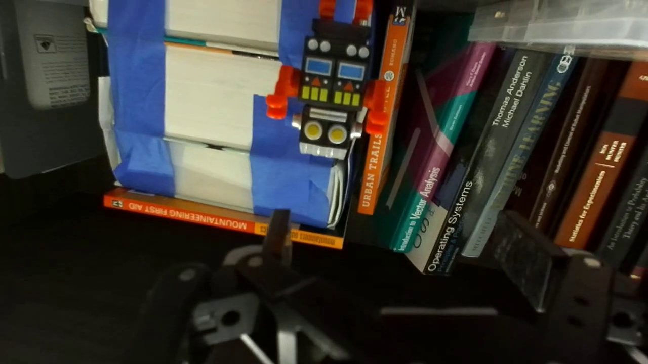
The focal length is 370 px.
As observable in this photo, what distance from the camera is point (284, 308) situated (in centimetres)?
9.3

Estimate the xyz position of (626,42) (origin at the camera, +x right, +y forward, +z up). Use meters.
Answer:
(0.104, 0.128, 0.048)

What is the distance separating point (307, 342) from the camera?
0.100m

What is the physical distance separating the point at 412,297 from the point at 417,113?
0.247 metres

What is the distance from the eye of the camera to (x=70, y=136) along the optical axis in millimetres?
489

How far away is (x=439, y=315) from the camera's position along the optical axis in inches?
3.68

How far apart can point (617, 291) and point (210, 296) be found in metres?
0.117

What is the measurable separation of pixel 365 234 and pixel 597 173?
23.6cm

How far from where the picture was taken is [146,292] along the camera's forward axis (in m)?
0.419

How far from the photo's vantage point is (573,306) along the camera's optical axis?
0.088m

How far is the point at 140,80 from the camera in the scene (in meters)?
0.285

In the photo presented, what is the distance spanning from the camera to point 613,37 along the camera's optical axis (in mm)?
131

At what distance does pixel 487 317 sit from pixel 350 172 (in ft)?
0.718

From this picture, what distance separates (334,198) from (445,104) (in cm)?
13.9

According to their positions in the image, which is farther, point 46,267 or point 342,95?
point 46,267

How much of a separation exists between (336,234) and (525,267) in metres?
0.176

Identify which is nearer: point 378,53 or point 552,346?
point 552,346

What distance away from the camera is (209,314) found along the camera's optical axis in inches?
4.22

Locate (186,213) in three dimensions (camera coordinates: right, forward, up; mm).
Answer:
(-117, 313, -27)

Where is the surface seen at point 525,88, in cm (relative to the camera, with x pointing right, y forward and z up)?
(16.8, 31.1, 7.9)

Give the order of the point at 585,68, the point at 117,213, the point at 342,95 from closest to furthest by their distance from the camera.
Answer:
the point at 342,95 < the point at 585,68 < the point at 117,213

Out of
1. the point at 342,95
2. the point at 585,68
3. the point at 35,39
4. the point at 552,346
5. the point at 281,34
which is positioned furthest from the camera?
the point at 35,39

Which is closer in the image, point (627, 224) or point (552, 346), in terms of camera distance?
point (552, 346)
